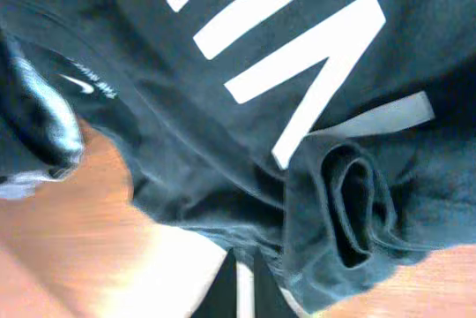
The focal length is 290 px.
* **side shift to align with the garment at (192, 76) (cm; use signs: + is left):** +3
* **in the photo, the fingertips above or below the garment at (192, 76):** below
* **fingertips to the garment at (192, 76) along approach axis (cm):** 10
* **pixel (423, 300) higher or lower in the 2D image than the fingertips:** lower
